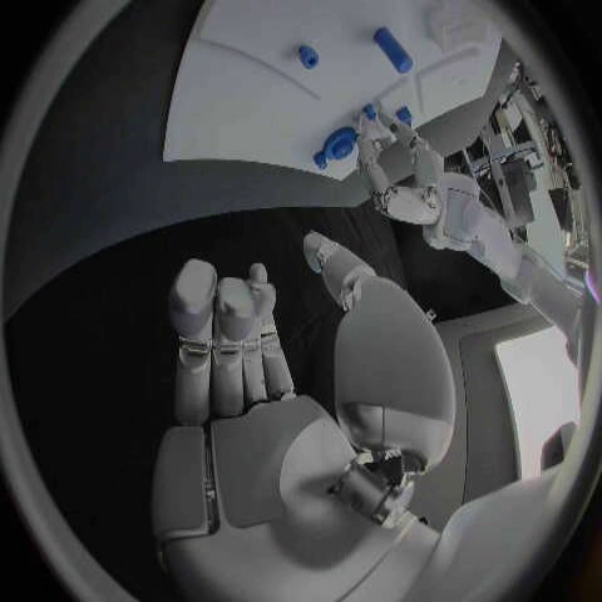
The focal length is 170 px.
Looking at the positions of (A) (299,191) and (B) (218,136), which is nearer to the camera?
(B) (218,136)

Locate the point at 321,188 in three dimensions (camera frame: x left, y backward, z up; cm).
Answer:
(-6.8, -42.0, 24.6)

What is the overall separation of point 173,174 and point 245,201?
16.7 centimetres

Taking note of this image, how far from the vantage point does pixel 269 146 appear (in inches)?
7.53

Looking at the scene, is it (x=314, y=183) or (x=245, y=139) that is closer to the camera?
(x=245, y=139)

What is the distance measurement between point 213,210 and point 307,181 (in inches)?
8.34

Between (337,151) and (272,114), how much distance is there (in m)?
0.135

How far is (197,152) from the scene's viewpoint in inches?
5.60

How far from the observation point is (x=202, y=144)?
13.7cm

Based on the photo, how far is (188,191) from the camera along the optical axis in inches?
7.62

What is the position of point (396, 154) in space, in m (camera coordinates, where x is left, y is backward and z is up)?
(-0.270, -0.341, 0.316)

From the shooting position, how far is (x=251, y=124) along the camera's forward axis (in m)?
0.144

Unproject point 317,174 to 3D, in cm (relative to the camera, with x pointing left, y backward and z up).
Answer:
(-4.8, -33.8, 22.7)

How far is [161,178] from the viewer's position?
0.143 metres

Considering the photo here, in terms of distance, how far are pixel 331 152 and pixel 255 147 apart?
0.420 feet

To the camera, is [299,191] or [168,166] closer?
[168,166]

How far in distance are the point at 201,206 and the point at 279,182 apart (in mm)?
152

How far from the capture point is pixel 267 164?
0.236 m

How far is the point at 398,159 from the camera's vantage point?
14.75 inches

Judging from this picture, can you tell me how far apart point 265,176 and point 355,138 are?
16.1 cm

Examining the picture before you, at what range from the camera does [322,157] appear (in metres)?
0.243
